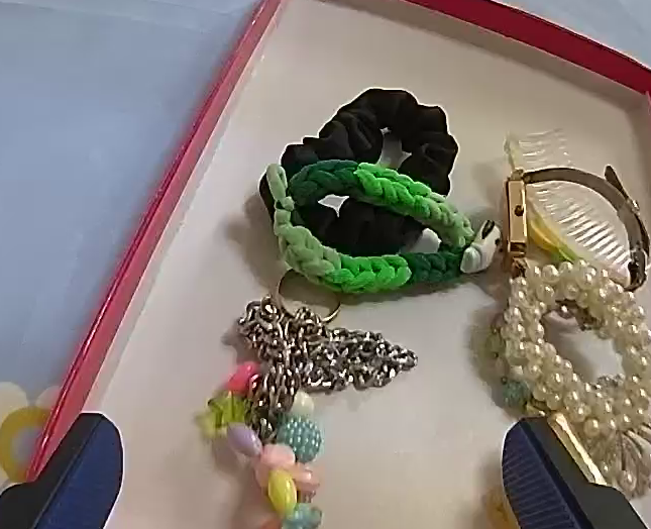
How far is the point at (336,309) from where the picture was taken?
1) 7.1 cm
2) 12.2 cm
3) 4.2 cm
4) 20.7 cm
4) 20.7 cm
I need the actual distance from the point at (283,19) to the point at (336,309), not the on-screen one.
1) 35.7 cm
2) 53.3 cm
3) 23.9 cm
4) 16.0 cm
4) 16.0 cm
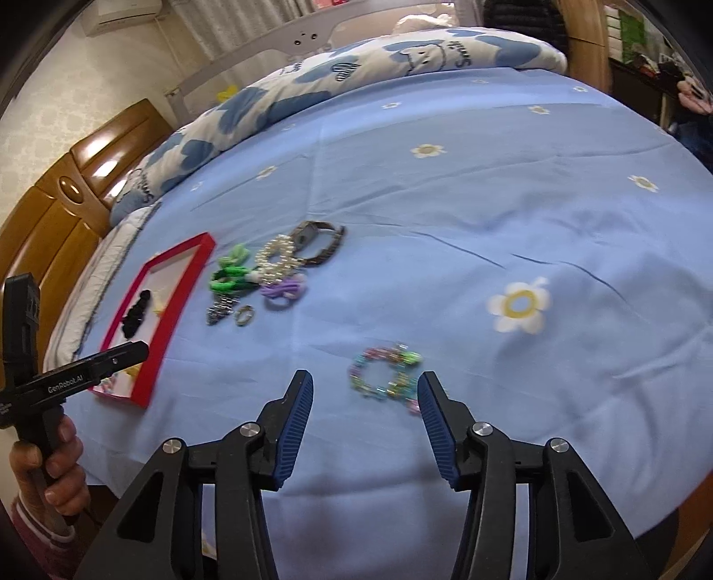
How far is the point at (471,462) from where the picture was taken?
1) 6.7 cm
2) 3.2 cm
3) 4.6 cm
1) 6.7 cm
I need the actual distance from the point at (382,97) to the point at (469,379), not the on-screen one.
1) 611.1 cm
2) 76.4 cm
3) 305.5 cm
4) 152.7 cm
2) 76.4 cm
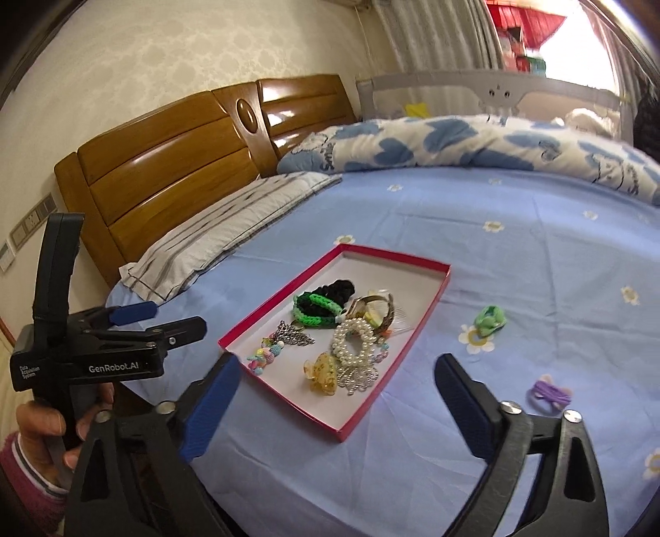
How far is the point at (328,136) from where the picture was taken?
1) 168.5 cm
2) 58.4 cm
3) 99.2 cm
3) 99.2 cm
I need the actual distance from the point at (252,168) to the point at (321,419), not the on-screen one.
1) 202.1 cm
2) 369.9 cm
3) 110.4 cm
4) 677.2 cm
3) 110.4 cm
